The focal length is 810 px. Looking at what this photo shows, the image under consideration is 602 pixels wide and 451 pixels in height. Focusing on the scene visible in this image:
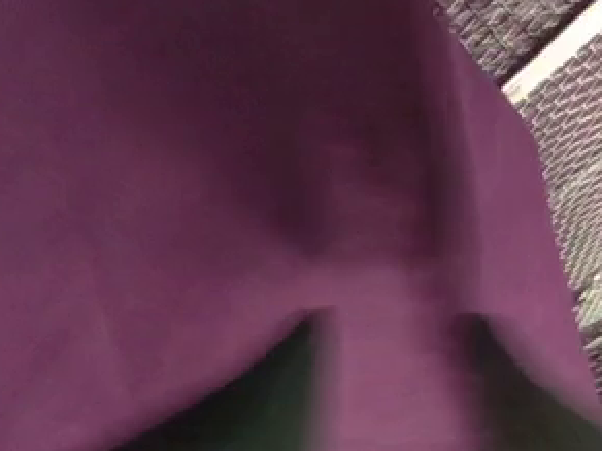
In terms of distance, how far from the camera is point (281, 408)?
3.84 inches

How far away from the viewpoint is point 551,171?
31.5 centimetres

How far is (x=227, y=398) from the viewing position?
10.1cm

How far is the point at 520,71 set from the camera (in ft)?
0.47

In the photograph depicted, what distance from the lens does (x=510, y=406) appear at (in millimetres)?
94

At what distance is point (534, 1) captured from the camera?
142 millimetres

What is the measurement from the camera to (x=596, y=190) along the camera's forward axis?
339 mm

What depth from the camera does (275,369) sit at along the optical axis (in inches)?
4.38
